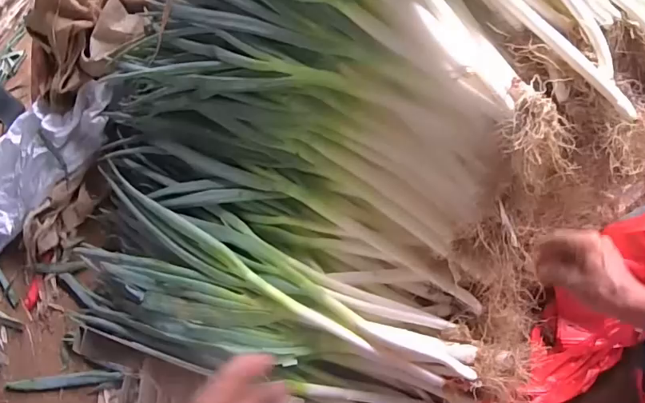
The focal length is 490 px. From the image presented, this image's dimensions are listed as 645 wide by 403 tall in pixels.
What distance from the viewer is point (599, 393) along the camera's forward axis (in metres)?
0.697

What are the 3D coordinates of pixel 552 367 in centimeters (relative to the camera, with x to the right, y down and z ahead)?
(37.4, 28.6, 73.0)

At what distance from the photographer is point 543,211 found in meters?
0.671

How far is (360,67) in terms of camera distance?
75.7 cm

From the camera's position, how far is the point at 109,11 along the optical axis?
45.87 inches

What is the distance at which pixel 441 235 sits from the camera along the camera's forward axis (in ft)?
2.403

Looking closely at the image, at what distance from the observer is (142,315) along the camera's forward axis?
0.951 meters

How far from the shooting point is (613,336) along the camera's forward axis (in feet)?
2.252

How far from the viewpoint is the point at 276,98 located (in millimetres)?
845

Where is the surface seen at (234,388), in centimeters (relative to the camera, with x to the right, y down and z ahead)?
(-6.5, 12.3, 31.3)

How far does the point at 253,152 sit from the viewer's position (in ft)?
2.988
